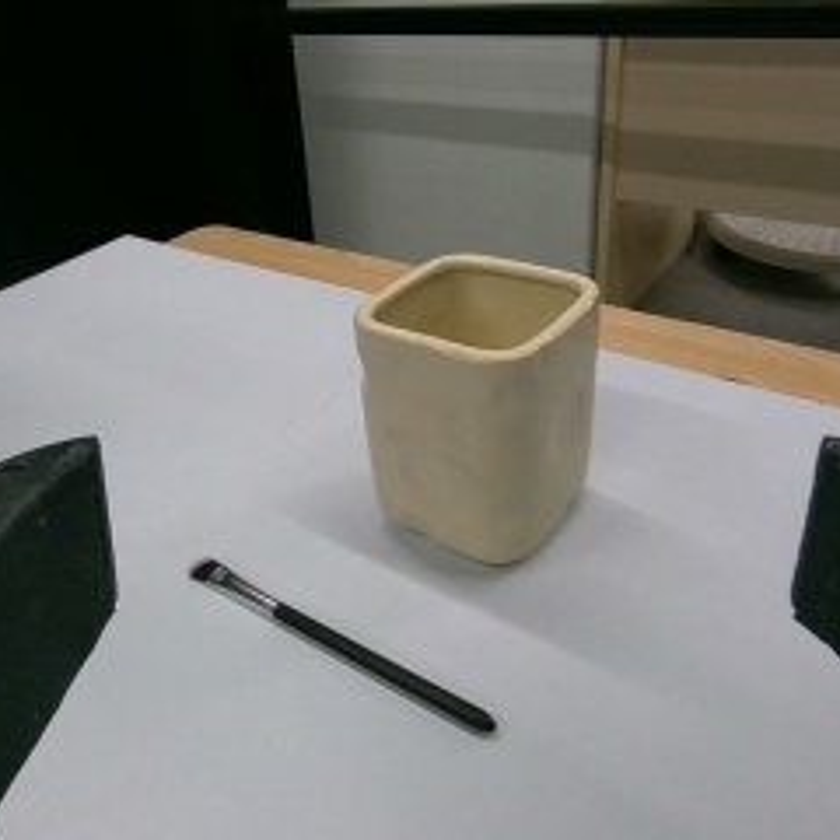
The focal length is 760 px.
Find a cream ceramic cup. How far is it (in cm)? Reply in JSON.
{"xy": [470, 414], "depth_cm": 27.8}
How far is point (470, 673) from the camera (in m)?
0.283
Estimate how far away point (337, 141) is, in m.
1.810
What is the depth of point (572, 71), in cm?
141.1
